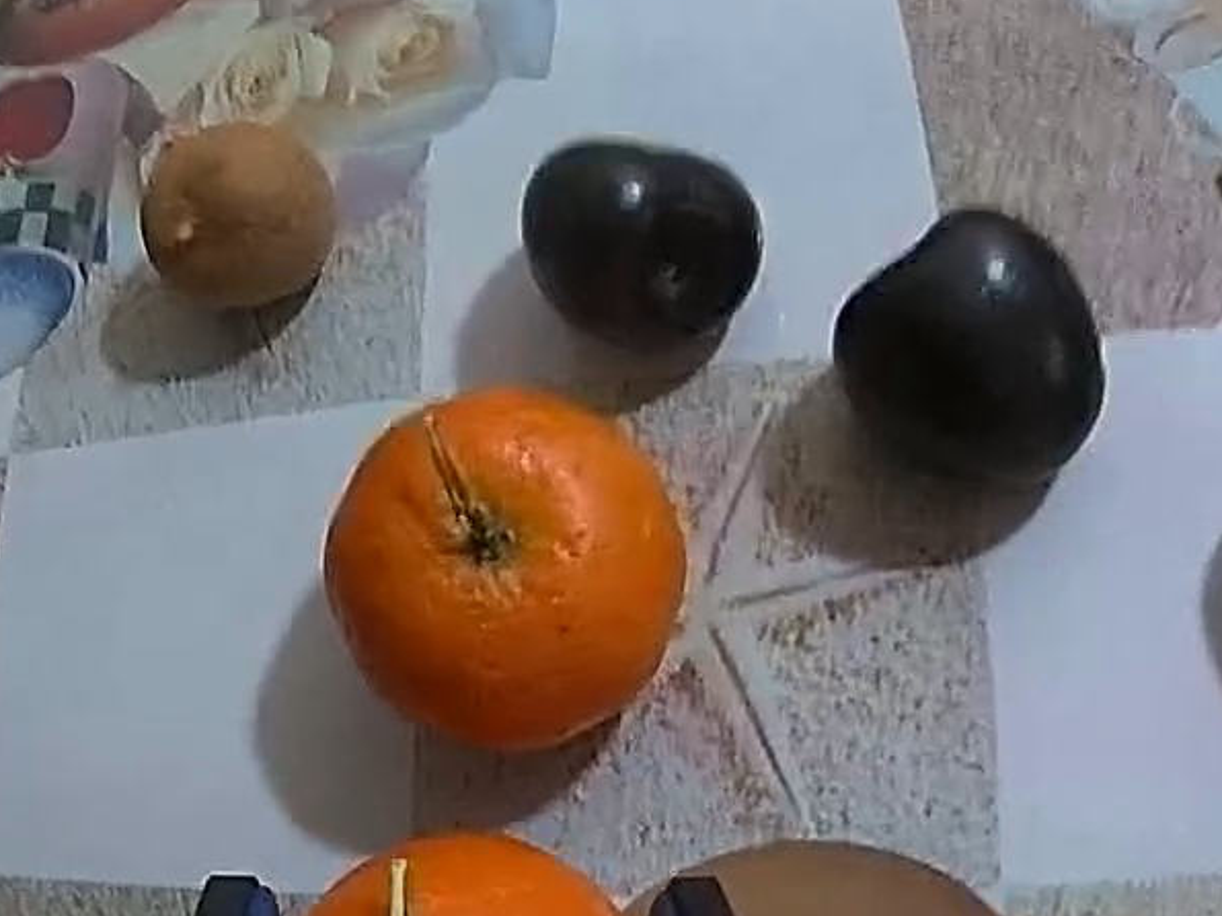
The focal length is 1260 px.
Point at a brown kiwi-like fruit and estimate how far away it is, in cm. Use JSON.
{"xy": [237, 212], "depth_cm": 15.1}
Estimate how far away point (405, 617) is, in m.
0.122
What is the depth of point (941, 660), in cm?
12.9
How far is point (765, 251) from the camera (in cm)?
14.7
